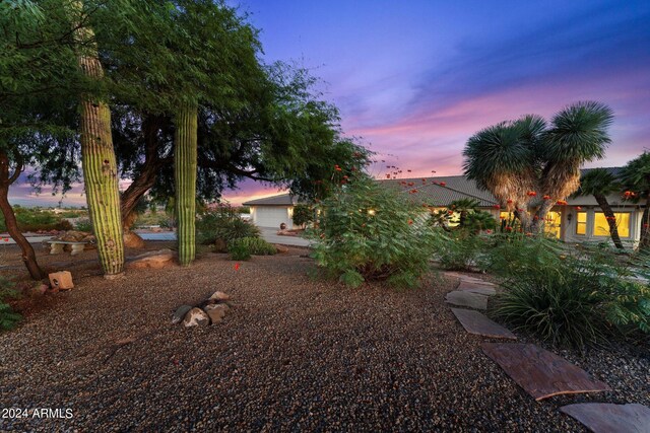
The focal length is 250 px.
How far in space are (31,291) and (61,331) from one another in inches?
57.9

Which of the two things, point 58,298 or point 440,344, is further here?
point 58,298

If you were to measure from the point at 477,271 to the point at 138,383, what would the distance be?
5789 mm

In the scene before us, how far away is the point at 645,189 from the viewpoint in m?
9.31

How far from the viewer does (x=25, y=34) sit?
6.35 feet

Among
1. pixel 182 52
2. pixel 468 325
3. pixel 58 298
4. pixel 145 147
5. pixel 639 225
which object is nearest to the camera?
pixel 468 325

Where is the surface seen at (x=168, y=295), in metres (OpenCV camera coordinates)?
(-2.05, 1.03, 3.22)

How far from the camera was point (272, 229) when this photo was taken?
2044cm

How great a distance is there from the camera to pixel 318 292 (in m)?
3.34

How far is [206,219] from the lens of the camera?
8609mm

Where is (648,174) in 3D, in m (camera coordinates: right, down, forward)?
(11.80, -1.52, 9.01)

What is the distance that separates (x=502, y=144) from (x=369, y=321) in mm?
10461

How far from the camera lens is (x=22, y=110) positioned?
3.41 meters

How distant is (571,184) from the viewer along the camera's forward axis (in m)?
9.30

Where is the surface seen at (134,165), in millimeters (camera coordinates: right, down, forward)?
(-6259, -1669, 8117)

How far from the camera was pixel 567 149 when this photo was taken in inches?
350

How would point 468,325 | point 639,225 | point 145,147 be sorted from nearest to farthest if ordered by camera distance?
1. point 468,325
2. point 145,147
3. point 639,225

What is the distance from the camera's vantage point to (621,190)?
34.0 ft

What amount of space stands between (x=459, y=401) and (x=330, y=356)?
0.89 metres

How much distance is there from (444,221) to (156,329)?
4.60m

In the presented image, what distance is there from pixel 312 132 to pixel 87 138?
4.42 metres

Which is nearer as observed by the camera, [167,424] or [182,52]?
[167,424]

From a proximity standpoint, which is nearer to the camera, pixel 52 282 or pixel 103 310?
pixel 103 310
